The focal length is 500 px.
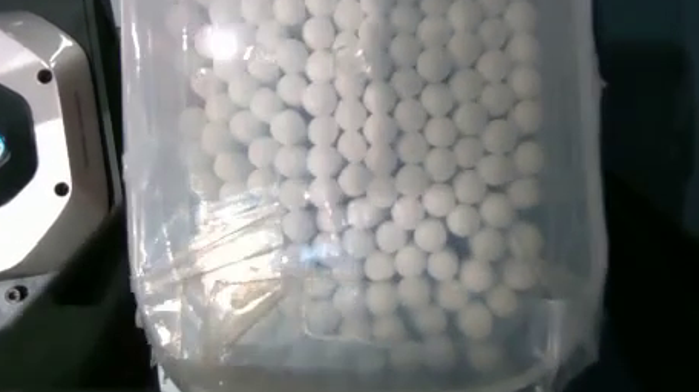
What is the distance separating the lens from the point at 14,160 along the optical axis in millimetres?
274

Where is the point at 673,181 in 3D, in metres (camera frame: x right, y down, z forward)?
(0.094, -0.004, 0.145)

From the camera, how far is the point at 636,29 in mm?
143

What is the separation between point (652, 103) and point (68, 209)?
0.903ft

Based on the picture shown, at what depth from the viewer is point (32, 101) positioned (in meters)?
0.26

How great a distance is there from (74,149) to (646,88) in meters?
0.27

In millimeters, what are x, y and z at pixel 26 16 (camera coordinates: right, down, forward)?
(-183, -102, 274)

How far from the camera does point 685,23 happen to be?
141 millimetres

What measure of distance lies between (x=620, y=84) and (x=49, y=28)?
0.942 feet

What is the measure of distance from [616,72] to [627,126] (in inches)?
0.63

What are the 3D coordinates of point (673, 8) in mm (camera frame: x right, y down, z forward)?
(92, -54, 141)

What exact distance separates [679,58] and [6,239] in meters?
0.31

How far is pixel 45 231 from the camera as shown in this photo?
0.885 feet

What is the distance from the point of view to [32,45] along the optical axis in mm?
267

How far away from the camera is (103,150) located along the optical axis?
0.938 ft

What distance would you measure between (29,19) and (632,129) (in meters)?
0.30

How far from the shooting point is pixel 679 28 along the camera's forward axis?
141 mm

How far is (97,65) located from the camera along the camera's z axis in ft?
0.93
